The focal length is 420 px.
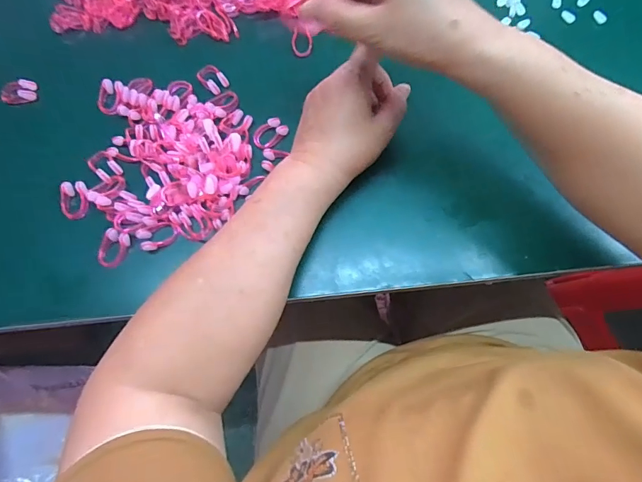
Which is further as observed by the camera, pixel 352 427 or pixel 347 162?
pixel 347 162

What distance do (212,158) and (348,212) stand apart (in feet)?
0.454

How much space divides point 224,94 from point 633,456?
0.427m

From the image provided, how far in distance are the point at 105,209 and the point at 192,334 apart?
0.575 ft

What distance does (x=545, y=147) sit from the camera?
0.983 ft

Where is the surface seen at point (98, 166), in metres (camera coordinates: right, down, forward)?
(-0.217, -0.073, 0.409)

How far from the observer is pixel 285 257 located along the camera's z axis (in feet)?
1.085

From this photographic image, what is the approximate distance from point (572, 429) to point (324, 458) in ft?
0.440

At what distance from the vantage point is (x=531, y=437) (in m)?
0.223

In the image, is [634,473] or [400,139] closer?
[634,473]

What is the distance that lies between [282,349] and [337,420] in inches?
8.66

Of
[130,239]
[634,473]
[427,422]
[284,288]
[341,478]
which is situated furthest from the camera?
[130,239]

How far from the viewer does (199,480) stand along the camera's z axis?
24.4 cm

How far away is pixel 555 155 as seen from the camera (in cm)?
30.2

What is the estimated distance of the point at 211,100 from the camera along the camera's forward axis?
42.8 centimetres

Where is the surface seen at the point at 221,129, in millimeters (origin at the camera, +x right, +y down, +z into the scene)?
(-99, -111, 409)

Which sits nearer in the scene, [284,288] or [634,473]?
[634,473]

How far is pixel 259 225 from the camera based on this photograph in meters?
0.332

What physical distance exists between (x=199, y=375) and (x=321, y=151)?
0.197m

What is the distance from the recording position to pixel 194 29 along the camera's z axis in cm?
46.0

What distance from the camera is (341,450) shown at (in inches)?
9.87

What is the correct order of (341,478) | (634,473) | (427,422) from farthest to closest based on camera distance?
1. (427,422)
2. (341,478)
3. (634,473)

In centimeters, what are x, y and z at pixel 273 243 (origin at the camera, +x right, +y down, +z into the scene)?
(-3.7, 0.1, 32.6)
